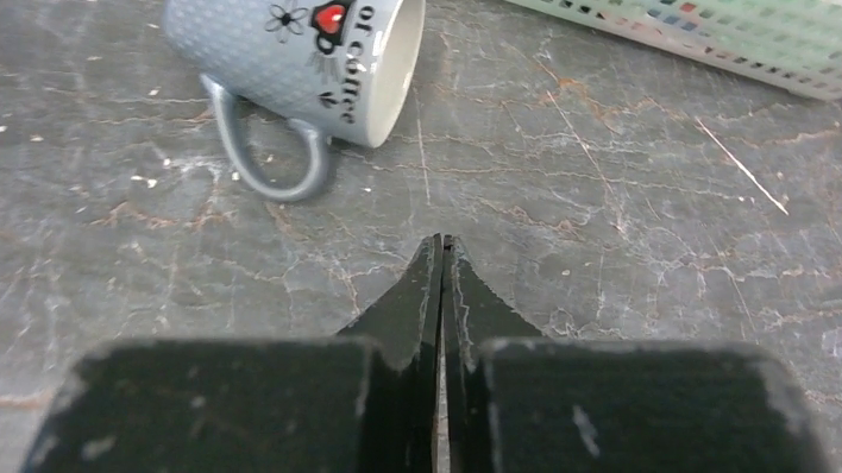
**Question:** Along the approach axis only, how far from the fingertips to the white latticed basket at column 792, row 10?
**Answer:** 5.2 in in the pointing direction.

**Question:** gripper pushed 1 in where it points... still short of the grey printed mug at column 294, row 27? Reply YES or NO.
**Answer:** YES

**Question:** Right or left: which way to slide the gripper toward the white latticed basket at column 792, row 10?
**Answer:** Right, judging by the image.

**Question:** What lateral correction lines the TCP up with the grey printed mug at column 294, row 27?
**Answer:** Roughly 2.0 in left for the grey printed mug at column 294, row 27.

